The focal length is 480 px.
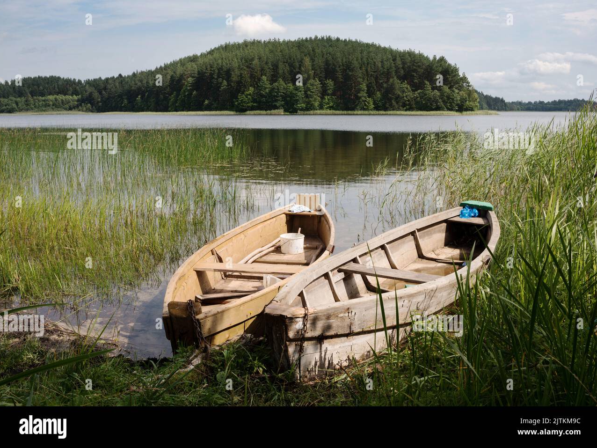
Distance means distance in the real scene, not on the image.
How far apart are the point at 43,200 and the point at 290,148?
1502cm

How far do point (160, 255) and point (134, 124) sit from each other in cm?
2612

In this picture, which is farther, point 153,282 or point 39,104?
point 39,104

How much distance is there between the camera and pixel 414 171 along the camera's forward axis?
15708 millimetres

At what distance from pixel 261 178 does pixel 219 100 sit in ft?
188

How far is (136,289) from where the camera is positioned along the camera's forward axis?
6049 millimetres

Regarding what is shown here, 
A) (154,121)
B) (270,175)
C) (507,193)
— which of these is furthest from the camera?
(154,121)

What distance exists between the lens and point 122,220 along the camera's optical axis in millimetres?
8173

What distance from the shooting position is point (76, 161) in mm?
12877

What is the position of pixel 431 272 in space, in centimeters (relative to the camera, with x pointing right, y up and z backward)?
(162, -59, -589)

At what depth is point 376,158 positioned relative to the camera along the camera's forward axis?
1888 centimetres

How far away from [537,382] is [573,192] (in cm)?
317

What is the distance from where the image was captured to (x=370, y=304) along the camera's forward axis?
368 centimetres

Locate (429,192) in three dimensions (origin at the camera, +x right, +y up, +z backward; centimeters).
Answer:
(294, 70, -1085)

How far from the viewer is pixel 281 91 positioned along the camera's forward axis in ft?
219

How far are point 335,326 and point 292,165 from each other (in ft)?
45.7

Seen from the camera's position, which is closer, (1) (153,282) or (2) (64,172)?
(1) (153,282)

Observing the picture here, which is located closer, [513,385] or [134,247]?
[513,385]

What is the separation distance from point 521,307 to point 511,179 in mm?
6821

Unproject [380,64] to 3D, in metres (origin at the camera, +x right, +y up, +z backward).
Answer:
(12.44, 24.09, -73.21)

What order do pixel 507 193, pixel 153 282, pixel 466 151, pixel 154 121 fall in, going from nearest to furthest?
pixel 153 282, pixel 507 193, pixel 466 151, pixel 154 121

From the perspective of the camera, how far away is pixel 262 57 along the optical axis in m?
73.0

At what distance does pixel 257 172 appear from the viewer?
1464 centimetres
